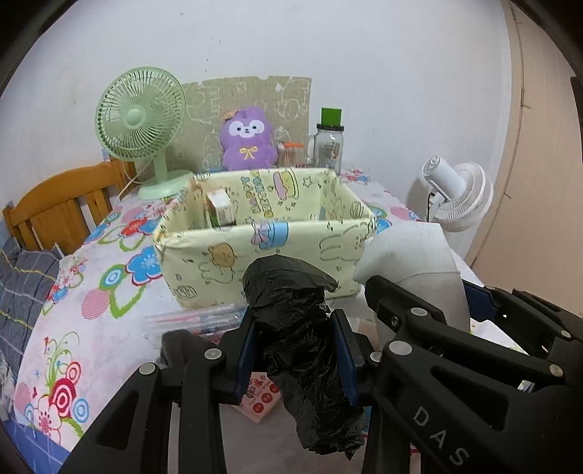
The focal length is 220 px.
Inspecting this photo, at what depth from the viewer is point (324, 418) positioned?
88mm

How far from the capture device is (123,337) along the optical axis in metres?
0.181

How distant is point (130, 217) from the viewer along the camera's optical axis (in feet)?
1.280

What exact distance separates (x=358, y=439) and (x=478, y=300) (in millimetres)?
103

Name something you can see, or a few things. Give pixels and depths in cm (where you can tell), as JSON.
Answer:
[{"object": "wooden chair", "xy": [58, 207]}, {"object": "green desk fan", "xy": [140, 120], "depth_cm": 30.7}, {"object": "purple plush toy", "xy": [248, 140], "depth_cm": 49.4}, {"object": "small carton", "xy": [220, 209], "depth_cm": 24.1}, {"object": "pale yellow fabric storage box", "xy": [262, 237], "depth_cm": 16.9}, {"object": "crumpled black plastic bag", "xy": [295, 327], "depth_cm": 9.9}]

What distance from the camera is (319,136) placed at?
1.688 feet

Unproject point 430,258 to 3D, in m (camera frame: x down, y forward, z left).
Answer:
(0.002, 0.106, -0.074)

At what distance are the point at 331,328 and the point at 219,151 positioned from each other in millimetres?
648

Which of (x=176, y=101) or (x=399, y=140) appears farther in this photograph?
(x=399, y=140)

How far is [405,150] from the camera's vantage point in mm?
692

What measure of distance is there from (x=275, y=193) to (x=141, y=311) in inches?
9.14

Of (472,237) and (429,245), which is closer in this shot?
(429,245)

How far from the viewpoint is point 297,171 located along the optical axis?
0.958 feet

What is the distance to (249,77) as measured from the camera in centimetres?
47.8

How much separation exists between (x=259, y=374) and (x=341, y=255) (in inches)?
4.89

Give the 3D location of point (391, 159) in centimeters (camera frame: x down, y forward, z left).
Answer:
(-34.8, 70.8, -35.5)

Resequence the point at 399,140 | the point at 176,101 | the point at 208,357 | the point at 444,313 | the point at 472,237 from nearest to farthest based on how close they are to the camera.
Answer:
the point at 208,357
the point at 444,313
the point at 176,101
the point at 399,140
the point at 472,237

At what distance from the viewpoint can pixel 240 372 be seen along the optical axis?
0.068 m
